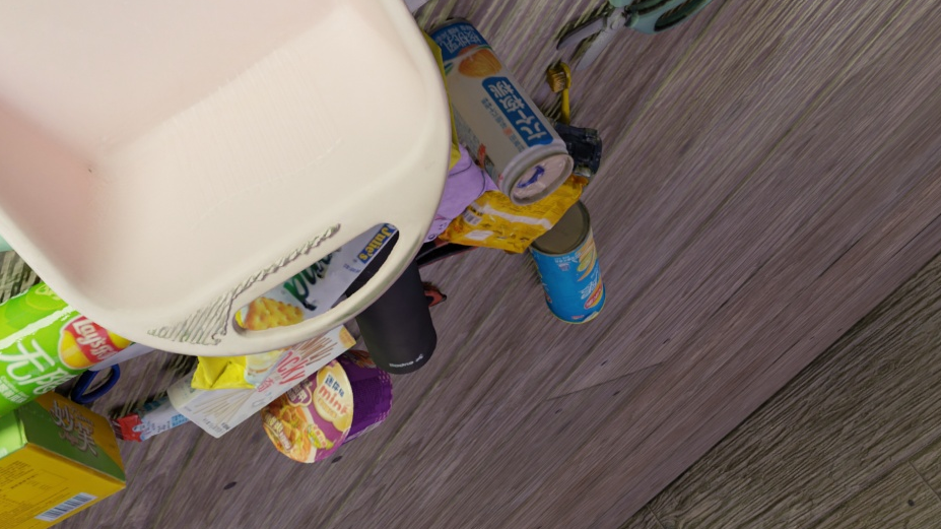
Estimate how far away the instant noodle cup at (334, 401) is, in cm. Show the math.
Edge pixels: (275, 447), (388, 373)
Real size ≈ 13.5 cm
Size in pixels = √((388 - 275)² + (447 - 373)²) = 135 px
Focal length ≈ 930 px
Distance from the camera = focal length · real size / size in pixels = 930 · 13.5 / 135 = 93.0 cm
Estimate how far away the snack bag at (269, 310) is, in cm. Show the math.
Edge pixels: (436, 44), (245, 327)
Real size ≈ 21.9 cm
Size in pixels = √((436 - 245)² + (327 - 44)²) = 341 px
Distance from the camera = focal length · real size / size in pixels = 930 · 21.9 / 341 = 59.7 cm
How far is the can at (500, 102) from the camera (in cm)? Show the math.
Edge pixels: (432, 34), (554, 190)
Real size ≈ 13.6 cm
Size in pixels = √((554 - 432)² + (190 - 34)²) = 198 px
Distance from the camera = focal length · real size / size in pixels = 930 · 13.6 / 198 = 63.9 cm
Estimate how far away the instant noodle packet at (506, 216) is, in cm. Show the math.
Edge pixels: (436, 242), (587, 181)
Real size ≈ 14.9 cm
Size in pixels = √((587 - 436)² + (242 - 181)²) = 163 px
Distance from the camera = focal length · real size / size in pixels = 930 · 14.9 / 163 = 85.0 cm
